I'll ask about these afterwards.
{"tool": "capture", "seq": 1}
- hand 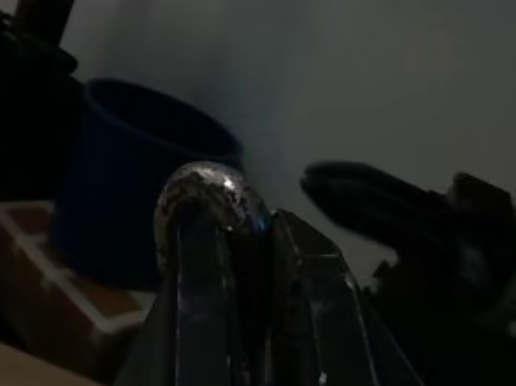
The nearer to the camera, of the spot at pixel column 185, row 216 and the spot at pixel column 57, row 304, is the spot at pixel column 185, row 216.
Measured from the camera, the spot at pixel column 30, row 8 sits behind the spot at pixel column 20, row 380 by 0.82 m.
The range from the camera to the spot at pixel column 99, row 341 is 1.06 m.
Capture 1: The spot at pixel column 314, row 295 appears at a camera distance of 0.08 m.
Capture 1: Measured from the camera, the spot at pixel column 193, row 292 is 0.08 m away.
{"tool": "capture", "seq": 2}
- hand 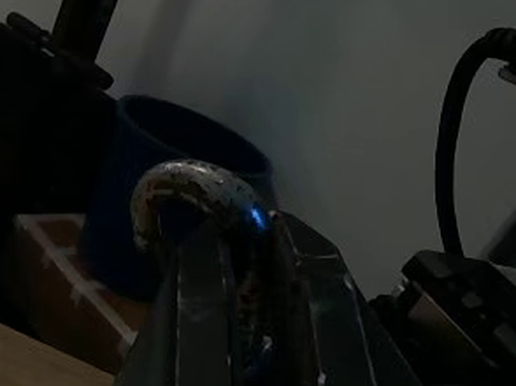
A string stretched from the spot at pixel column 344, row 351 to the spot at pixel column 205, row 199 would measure 0.03 m.
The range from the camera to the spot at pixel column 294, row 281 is 0.09 m.
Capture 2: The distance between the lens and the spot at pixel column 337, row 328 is 0.08 m.
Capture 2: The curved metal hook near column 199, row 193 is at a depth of 0.10 m.
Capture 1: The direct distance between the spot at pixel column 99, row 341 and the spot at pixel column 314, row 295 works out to 1.03 m.
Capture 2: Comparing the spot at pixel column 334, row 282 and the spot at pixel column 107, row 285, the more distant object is the spot at pixel column 107, row 285.
